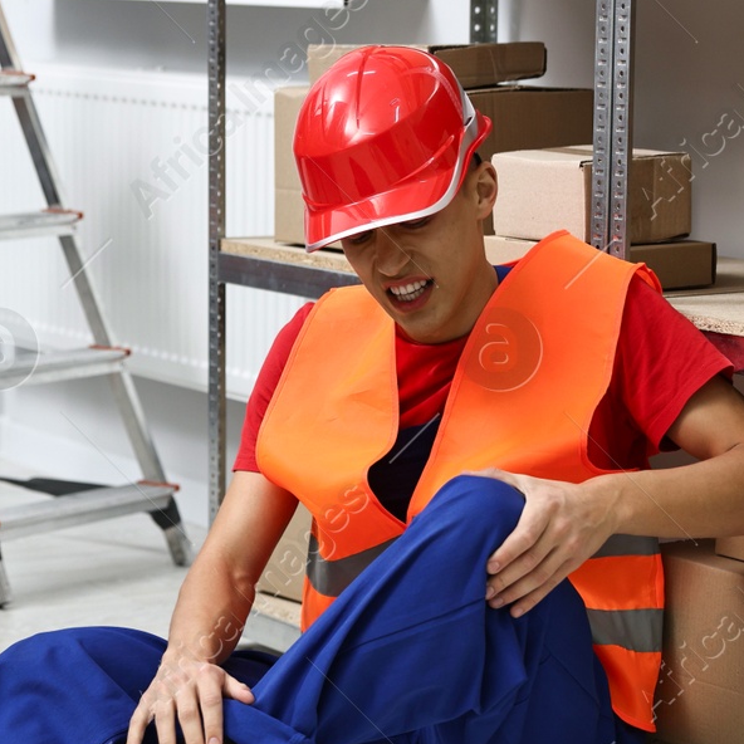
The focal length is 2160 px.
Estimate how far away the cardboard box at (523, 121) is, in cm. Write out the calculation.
Opposite edges: (474, 107), (592, 91)
Physical span ≈ 16.9 cm
Span in the image = √((592 - 474)² + (107 - 91)²) = 119 px
Distance = focal length · physical span / span in the image = 2160 · 16.9 / 119 = 306.8 cm
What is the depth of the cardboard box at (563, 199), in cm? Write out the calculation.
Opposite edges: (498, 191), (690, 196)
Physical span ≈ 24.5 cm
Span in the image = √((690 - 498)² + (196 - 191)²) = 192 px
Distance = focal length · physical span / span in the image = 2160 · 24.5 / 192 = 275.6 cm
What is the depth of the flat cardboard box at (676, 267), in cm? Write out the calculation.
Opposite edges: (625, 258), (716, 251)
Physical span ≈ 11.5 cm
Span in the image = √((716 - 625)² + (258 - 251)²) = 91 px
Distance = focal length · physical span / span in the image = 2160 · 11.5 / 91 = 273.0 cm
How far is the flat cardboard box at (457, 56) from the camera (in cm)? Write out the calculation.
Opposite edges: (308, 67), (546, 64)
Physical span ≈ 34.0 cm
Span in the image = √((546 - 308)² + (67 - 64)²) = 238 px
Distance = focal length · physical span / span in the image = 2160 · 34.0 / 238 = 308.6 cm
